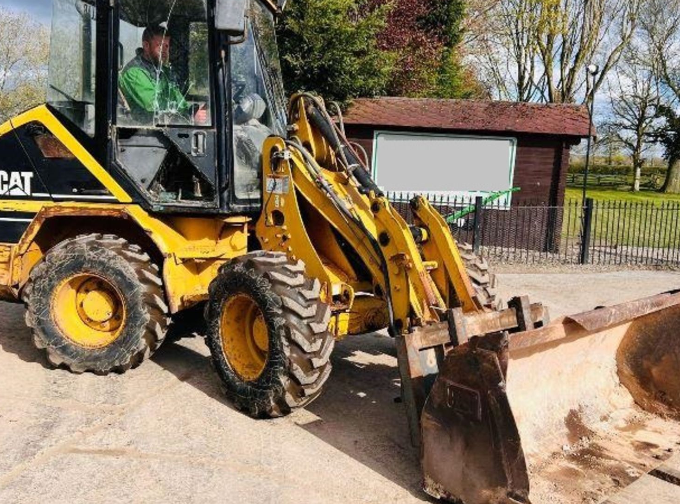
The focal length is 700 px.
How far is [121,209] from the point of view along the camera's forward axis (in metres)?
5.48

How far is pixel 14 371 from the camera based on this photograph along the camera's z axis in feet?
18.7

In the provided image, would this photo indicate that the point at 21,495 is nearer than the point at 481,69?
Yes

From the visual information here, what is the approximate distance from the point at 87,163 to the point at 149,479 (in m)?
2.70

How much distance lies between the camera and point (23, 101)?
39.5 m

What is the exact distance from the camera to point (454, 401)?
3.55m

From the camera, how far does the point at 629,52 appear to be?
102ft

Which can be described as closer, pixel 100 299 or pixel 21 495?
pixel 21 495

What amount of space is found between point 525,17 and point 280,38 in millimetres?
16306

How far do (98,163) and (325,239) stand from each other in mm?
1893

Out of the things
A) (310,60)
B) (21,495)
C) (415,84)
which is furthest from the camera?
(415,84)

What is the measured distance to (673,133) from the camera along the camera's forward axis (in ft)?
108

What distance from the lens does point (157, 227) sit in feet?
18.0

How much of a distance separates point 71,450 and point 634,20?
2867 centimetres

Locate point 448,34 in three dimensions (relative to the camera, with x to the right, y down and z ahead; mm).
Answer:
(3517, -7040, 22524)

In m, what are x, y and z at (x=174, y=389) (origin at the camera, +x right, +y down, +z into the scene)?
(-1.28, 1.06, 5.38)

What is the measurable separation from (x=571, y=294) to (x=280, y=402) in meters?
6.52

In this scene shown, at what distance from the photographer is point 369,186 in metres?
5.04

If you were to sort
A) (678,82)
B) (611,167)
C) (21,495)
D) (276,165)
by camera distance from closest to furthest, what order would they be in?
(21,495), (276,165), (678,82), (611,167)

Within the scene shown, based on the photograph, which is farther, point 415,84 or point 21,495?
point 415,84

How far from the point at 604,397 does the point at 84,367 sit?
3.88m

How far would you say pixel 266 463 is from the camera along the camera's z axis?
4.15 metres

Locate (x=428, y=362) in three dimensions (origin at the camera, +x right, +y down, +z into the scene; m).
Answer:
(0.54, 0.67, 4.22)
